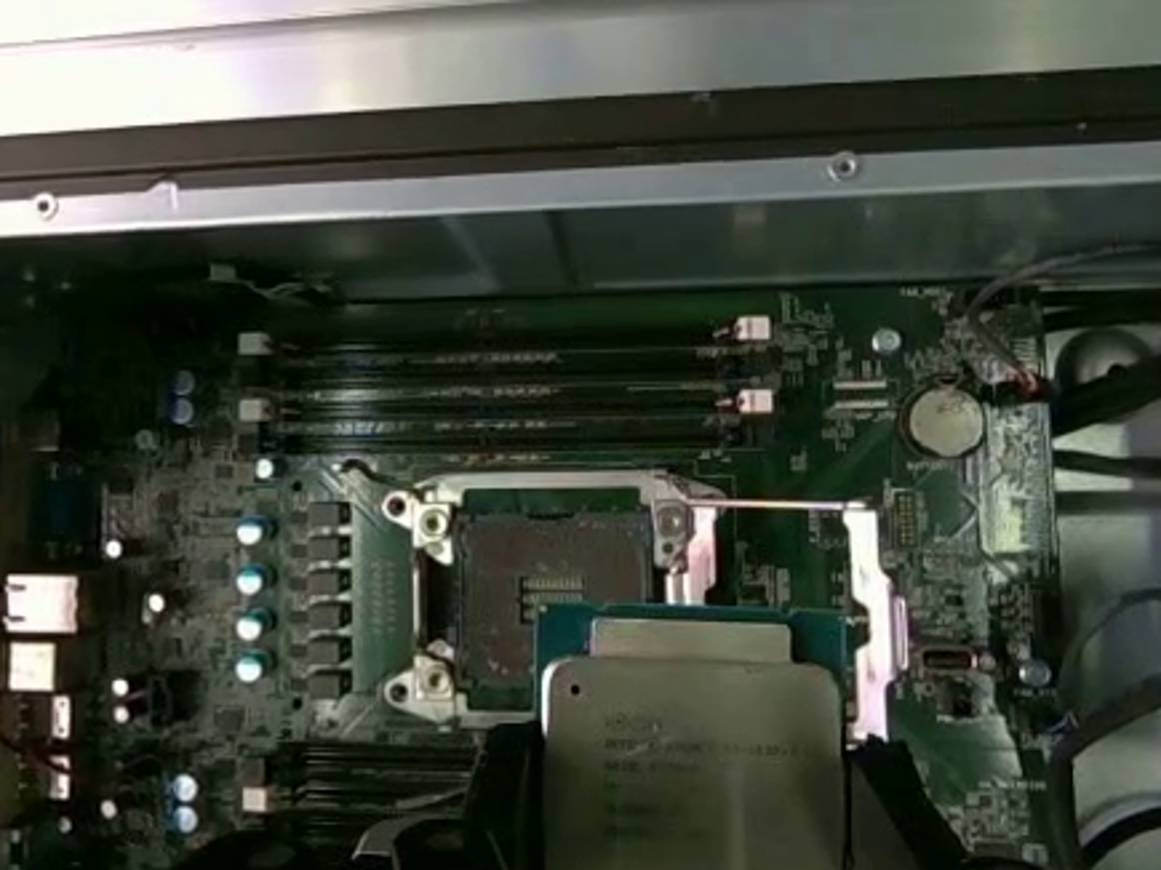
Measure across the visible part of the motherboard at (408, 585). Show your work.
Real size ≈ 30.2 cm
Opposite edges: (5, 596), (1054, 569)
Size in pixels = √((1054 − 5)² + (596 − 569)²) = 1049 px
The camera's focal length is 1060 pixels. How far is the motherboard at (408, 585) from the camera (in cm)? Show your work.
Distance from the camera = focal length × real size ÷ size in pixels = 1060 × 30.2 ÷ 1049 = 30.5 cm
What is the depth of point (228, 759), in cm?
32.6
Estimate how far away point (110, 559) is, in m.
0.33
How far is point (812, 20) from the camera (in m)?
0.34
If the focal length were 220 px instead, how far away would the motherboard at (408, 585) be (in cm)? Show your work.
Distance from the camera = focal length × real size ÷ size in pixels = 220 × 30.2 ÷ 1049 = 6.3 cm
